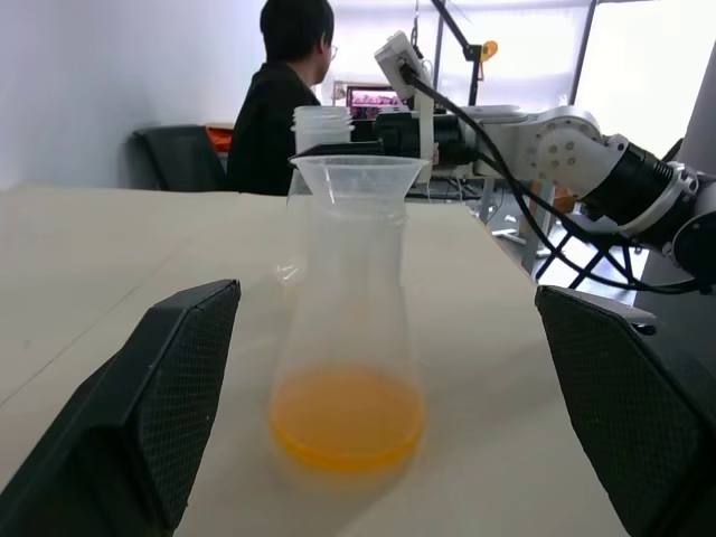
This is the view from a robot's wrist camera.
camera to the spot at pixel 656,423 distance pls
[centimetres] 6.3 cm
Is the spot at pixel 690,215 nearer than 70 cm to the camera or not? yes
Depth of the spot at pixel 370,518 from the viewer in centimetres? 18.8 cm
What's the z-distance of the spot at pixel 585,182 from the camera in centimetres? 31.4 cm
